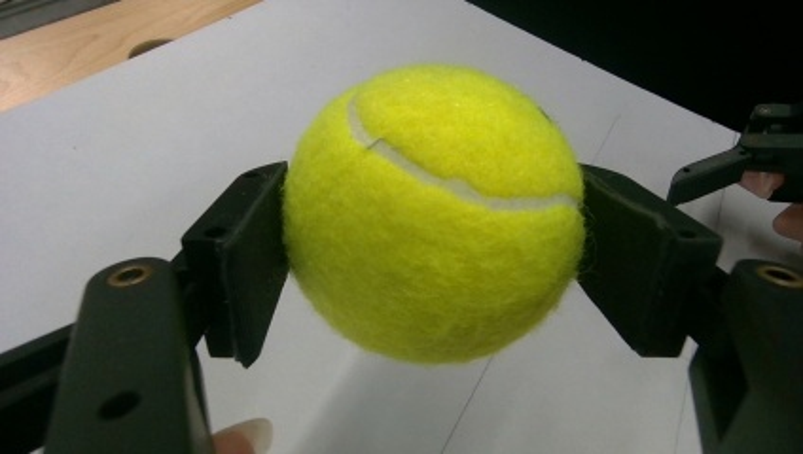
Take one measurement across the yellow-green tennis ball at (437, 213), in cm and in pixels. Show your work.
Actual size ≈ 6.4 cm
Edge pixels: (285, 213), (580, 213)
Apparent size = 580 − 285 = 295 px
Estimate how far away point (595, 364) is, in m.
0.209
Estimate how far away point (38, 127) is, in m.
0.232
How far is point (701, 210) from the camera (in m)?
0.293
